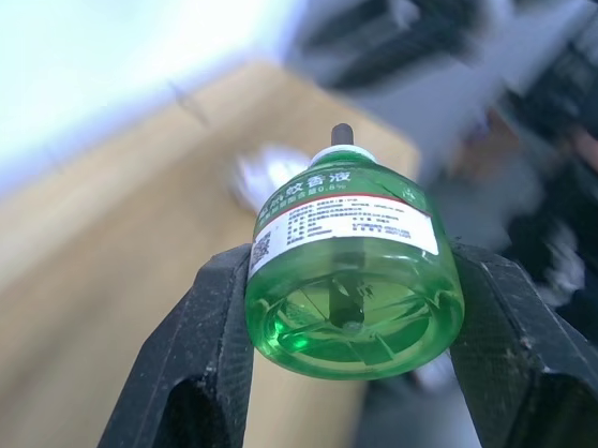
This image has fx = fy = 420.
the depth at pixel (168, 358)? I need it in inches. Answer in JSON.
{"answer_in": 2.4}
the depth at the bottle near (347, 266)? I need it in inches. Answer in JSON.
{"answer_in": 2.7}
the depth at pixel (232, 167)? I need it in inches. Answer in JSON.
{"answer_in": 16.3}
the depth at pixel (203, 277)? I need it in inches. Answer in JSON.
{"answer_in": 3.1}
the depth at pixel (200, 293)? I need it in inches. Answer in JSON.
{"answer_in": 2.9}
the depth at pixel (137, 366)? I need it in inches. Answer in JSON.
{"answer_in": 2.5}
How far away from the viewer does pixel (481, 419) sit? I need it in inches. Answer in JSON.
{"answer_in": 2.8}
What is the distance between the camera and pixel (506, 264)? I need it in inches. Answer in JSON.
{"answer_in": 3.0}
